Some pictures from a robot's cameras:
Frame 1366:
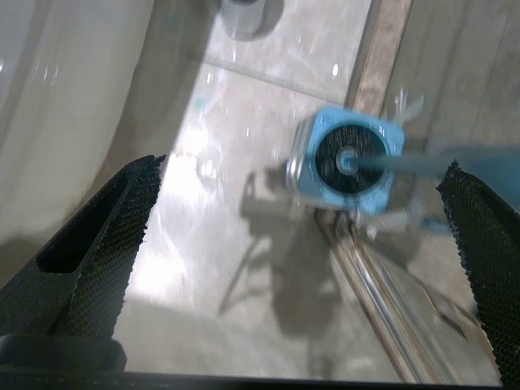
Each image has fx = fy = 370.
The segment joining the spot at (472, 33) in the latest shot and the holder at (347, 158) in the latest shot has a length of 0.307 meters.
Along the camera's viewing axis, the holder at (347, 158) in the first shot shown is 0.386 meters out.
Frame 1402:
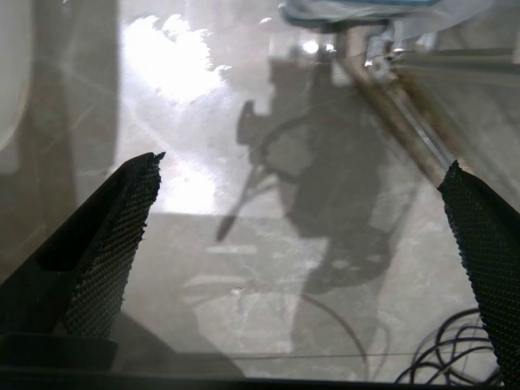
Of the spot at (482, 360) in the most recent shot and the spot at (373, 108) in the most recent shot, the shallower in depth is the spot at (373, 108) in the most recent shot.
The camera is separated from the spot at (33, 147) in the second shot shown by 0.421 meters.
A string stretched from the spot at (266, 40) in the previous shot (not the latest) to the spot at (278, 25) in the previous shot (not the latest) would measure 0.027 meters.
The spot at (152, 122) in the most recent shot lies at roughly 0.422 meters from the camera.
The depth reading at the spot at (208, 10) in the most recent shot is 0.383 meters.
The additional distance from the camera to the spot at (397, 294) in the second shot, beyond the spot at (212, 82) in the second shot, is 0.115 meters.
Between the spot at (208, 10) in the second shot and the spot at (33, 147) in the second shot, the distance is 0.249 meters.
